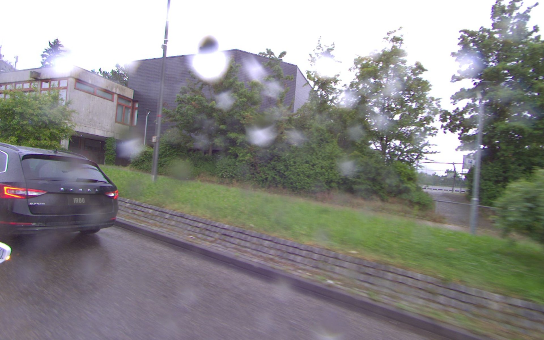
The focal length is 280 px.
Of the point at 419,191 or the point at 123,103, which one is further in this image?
the point at 123,103

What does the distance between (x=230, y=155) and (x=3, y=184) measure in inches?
503

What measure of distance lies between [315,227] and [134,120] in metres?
27.1

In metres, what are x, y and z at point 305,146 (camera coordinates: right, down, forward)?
(1.73, -1.58, 14.81)

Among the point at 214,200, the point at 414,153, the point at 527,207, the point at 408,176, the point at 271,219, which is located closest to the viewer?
the point at 527,207

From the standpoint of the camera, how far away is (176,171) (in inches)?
656

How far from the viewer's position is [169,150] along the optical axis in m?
17.3

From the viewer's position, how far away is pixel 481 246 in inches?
198

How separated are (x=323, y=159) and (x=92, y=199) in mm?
11823

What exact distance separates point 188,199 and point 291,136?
8.96 meters

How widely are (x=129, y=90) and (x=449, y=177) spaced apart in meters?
47.4

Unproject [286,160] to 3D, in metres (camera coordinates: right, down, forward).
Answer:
(0.70, -0.87, 14.64)

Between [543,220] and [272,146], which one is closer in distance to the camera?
[543,220]

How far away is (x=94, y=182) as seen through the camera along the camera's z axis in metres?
4.19

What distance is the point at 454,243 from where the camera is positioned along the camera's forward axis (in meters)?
5.00

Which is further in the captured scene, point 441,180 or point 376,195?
point 441,180

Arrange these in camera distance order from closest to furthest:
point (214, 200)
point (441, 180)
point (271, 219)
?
point (271, 219) → point (214, 200) → point (441, 180)

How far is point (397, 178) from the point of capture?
14215mm

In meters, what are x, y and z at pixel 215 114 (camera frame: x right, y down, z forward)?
(-3.24, -3.38, 15.60)

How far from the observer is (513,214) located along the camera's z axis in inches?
169

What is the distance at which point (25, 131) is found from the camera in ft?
41.0

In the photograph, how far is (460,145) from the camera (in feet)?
45.8

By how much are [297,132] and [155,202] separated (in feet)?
33.3
